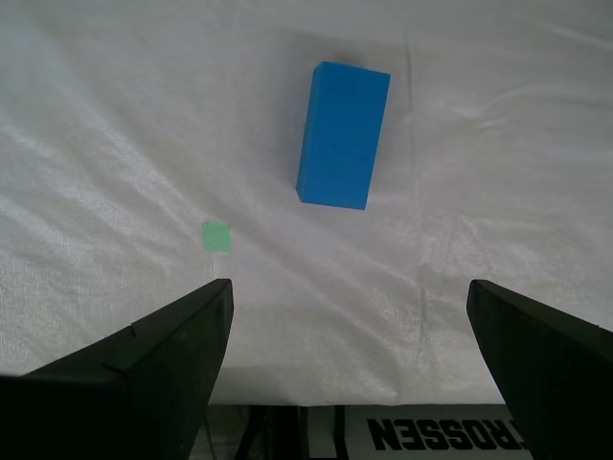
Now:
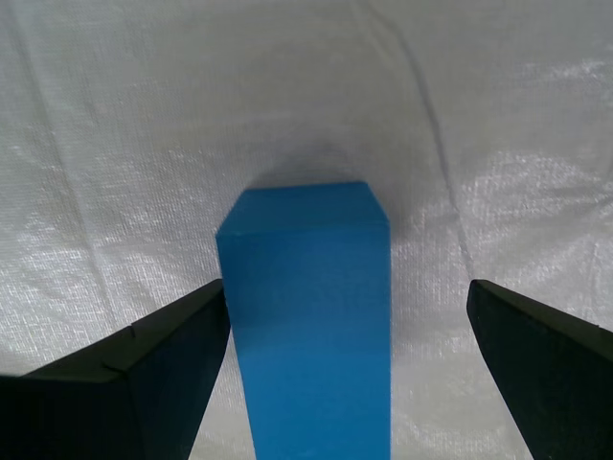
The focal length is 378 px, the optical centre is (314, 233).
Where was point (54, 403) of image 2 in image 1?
on the gripper
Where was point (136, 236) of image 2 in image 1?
[252, 79]
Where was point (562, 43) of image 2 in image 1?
[466, 38]
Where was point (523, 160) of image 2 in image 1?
[444, 89]
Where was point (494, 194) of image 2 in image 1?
[429, 103]
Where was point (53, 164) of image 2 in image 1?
[224, 28]
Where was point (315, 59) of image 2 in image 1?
[364, 14]
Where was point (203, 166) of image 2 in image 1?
[299, 50]
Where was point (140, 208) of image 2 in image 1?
[260, 64]
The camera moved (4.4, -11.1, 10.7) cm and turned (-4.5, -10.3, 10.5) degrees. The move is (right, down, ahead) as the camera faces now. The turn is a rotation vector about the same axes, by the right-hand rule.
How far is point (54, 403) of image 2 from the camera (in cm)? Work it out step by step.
Same point in image 1: it moves with the camera, so can't triangulate
Depth by eye ≈ 4.3 cm
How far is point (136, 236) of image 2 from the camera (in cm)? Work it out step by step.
Same point in image 1: (252, 79)
Lens distortion: small
Corrected for the turn = (252, 79) rotated by (4.5, 10.3, -10.5) degrees = (289, 55)
Parallax in y = 55 - 236 = -181 px
Pixels from centre = 55 - 233 = -178 px
Depth = (focal length × move down - pixels from centre × move ahead) / parallax = (378 × (-11.1) - (-178) × 10.7) / (-181) = (-4195.8 - (-1904.6)) / (-181) = -2291.2 / (-181) = 12.7 cm
